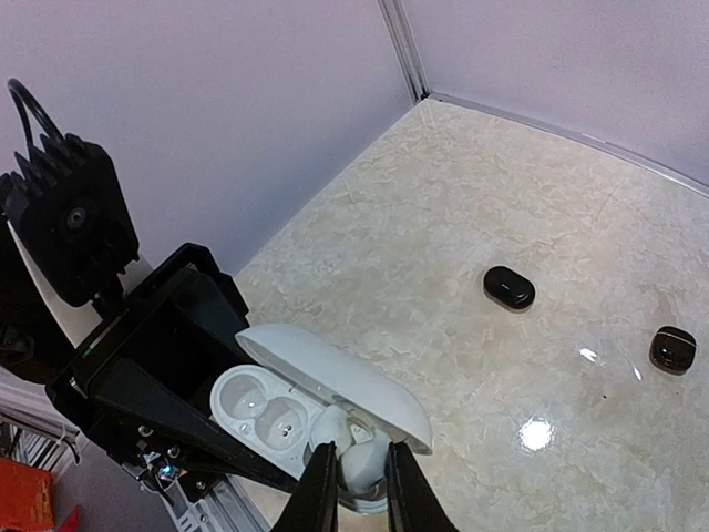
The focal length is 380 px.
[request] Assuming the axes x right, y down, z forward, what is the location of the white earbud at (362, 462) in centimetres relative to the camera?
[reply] [0.2, 5.3, 9.2]
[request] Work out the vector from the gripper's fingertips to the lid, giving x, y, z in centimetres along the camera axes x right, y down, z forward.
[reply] [-0.6, -2.3, 0.5]
